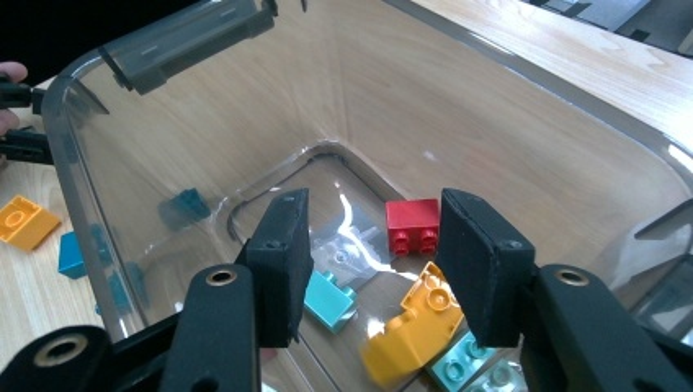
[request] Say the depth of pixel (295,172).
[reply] Around 27.8 centimeters.
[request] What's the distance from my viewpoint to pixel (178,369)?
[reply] Maybe 4.8 centimeters.
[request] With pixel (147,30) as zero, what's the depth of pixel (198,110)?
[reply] The gap is 3.8 centimeters.
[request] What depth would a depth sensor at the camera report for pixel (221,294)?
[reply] The depth is 6.3 centimeters.
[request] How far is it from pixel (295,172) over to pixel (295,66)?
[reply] About 7.9 centimeters apart.
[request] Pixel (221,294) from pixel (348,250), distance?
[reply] They're about 17.6 centimeters apart.
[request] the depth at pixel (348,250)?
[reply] Close to 23.6 centimeters.
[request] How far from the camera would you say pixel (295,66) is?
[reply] It's roughly 24.1 centimeters from the lens.
